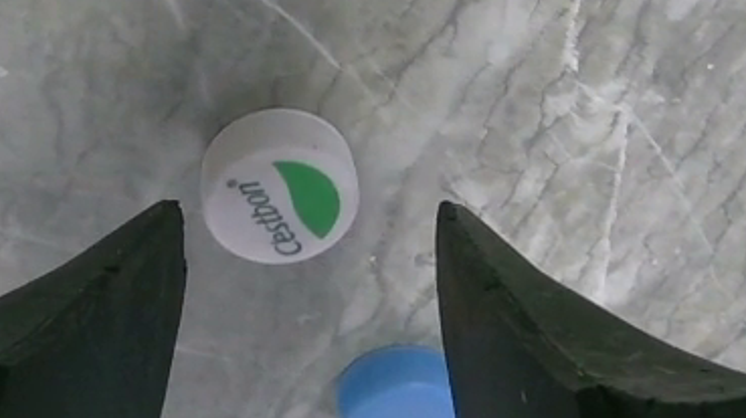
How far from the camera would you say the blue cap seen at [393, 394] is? Roughly 7.8 inches.
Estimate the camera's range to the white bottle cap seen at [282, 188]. Looks like 6.2 inches.
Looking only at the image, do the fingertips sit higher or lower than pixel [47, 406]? The fingertips are higher in the image.
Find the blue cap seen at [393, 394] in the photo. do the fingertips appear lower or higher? The fingertips are higher in the photo.
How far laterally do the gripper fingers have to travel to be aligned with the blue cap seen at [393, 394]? 0.8 inches right or so.
